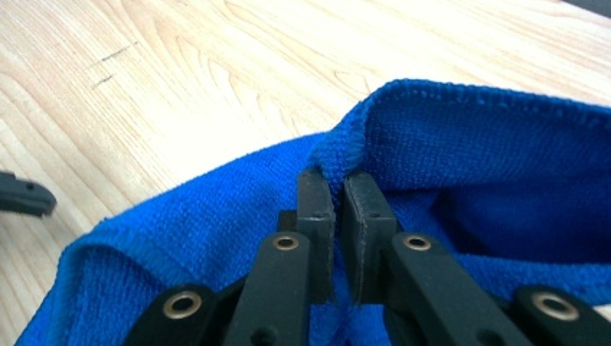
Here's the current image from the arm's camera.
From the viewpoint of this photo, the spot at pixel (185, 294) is 59 mm away.
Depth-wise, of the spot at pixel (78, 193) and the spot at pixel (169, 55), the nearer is the spot at pixel (78, 193).
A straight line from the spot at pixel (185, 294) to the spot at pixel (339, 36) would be 226 mm long.
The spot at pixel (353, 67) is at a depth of 222 mm.
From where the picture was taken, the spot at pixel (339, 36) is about 239 mm away.
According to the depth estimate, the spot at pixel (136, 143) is 193 mm from the camera.
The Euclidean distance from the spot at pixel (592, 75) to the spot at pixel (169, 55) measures 299 mm.
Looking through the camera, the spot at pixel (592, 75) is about 212 mm away.
